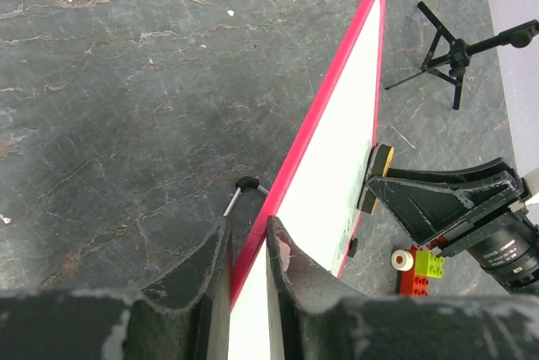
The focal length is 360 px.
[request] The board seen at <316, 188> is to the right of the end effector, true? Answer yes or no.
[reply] yes
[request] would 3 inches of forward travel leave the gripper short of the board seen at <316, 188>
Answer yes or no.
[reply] no
